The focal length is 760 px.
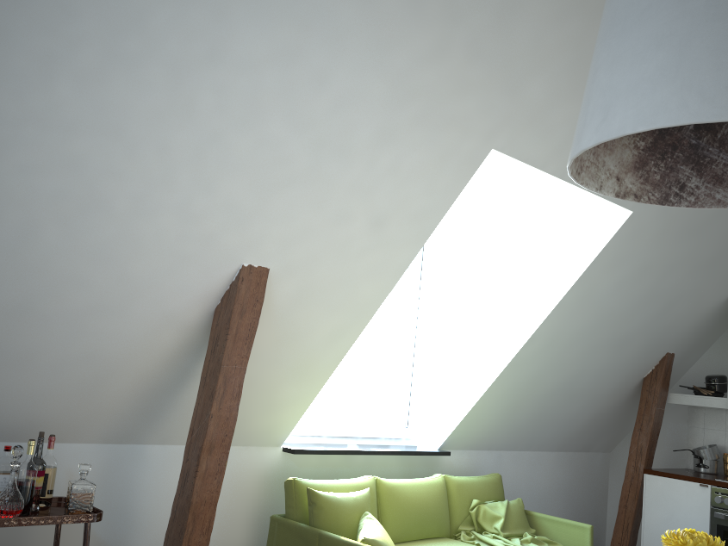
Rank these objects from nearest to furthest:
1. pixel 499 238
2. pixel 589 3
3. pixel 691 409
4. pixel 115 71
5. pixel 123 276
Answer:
pixel 115 71
pixel 123 276
pixel 589 3
pixel 499 238
pixel 691 409

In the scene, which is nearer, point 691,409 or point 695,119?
point 695,119

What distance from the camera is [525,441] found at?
6.15 metres

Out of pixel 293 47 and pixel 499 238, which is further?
pixel 499 238

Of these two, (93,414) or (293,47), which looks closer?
(293,47)

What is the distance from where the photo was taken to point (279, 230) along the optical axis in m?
3.45

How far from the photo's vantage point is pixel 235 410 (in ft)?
11.6

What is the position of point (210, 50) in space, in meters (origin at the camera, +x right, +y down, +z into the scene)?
(-0.55, -0.80, 2.73)

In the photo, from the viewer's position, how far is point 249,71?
2.86 m

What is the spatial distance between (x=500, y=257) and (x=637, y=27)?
12.6ft

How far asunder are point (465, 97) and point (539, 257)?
1978 mm

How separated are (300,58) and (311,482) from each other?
7.96ft

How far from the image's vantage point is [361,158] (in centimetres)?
340

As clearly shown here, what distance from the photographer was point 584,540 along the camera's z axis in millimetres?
5078

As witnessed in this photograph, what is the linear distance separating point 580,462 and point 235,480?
3682 millimetres

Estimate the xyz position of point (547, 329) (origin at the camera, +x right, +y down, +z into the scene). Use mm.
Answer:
(1234, 379, 5173)

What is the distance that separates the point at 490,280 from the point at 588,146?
150 inches

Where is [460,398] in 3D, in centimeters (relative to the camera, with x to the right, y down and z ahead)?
(69, 89, 546)

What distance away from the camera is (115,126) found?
274 cm

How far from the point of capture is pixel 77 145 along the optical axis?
2.72 meters

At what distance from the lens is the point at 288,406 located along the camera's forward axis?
4.35 metres

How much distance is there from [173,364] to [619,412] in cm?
440

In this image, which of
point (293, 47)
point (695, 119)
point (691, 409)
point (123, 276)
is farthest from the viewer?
point (691, 409)
